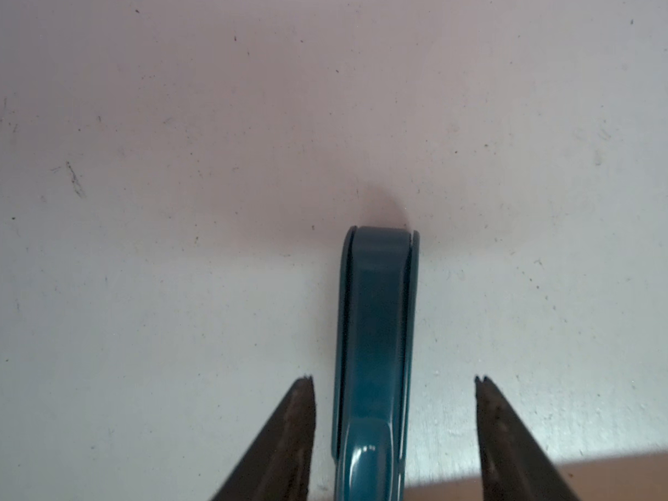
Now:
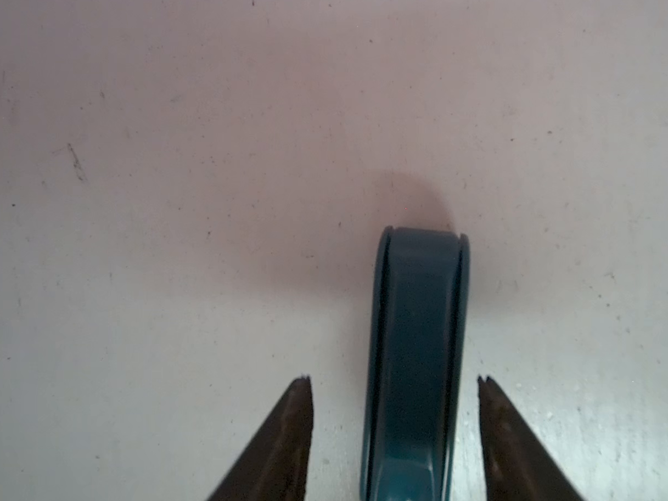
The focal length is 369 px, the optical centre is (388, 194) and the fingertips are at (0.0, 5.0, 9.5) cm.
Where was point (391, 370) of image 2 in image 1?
[356, 343]
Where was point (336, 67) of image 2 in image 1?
[308, 93]
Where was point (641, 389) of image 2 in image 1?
[567, 356]
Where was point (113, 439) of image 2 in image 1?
[107, 430]
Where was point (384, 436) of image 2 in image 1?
[351, 399]
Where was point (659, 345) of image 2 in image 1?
[579, 319]
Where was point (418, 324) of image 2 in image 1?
[377, 304]
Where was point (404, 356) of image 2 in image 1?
[366, 331]
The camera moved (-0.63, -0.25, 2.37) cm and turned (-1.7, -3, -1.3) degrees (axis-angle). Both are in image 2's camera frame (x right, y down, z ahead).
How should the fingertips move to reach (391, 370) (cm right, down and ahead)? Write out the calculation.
Same point in image 1: (356, 343)
Lens distortion: small
Corrected for the turn = (356, 343) rotated by (1.7, 3, 1.3) degrees = (372, 329)
Shift in y = 329 - 370 = -41 px
Pixels from centre = 329 - 194 = 135 px
Depth = (focal length * move down - pixels from centre * move ahead) / shift = (369 * (-0.25) - 135 * 2.37) / (-41) = (-92.25 - 319.95) / (-41) = -412.2 / (-41) = 10.1 cm
Right of the camera ~ 0.1 cm
Down from the camera ~ 4.5 cm
From the fingertips = (right, down, depth) - fingertips = (0.1, 4.5, 10.1) - (0.0, 5.0, 9.5) = (0.1, -0.5, 0.6) cm
Between the fingers? maybe
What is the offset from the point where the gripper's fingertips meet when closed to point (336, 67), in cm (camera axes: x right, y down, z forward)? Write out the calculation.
Same point in image 1: (308, 93)
Lens distortion: small
Corrected for the turn = (308, 93) rotated by (1.7, 3, 1.3) degrees = (330, 81)
Shift in y = 81 - 67 = 14 px
Pixels from centre = 81 - 194 = -113 px
Depth = (focal length * move down - pixels from centre * move ahead) / shift = (369 * (-0.25) - (-113) * 2.37) / 14 = (-92.25 - (-267.81)) / 14 = 175.56 / 14 = 12.5 cm
Right of the camera ~ -1.8 cm
Down from the camera ~ -4.1 cm
From the fingertips = (right, down, depth) - fingertips = (-1.8, -4.1, 12.5) - (0.0, 5.0, 9.5) = (-1.8, -9.1, 3.0) cm
Between the fingers? no
